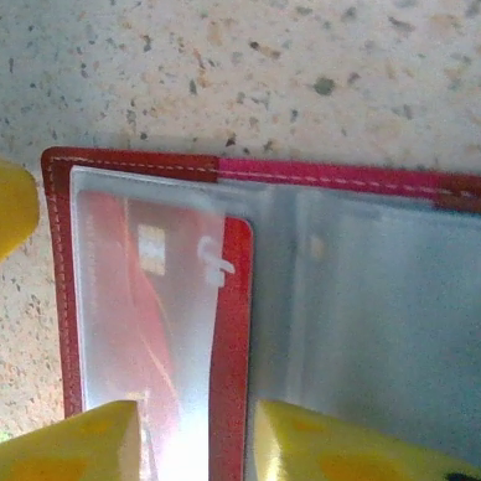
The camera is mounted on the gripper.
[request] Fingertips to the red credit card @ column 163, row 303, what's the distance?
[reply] approx. 1.3 inches
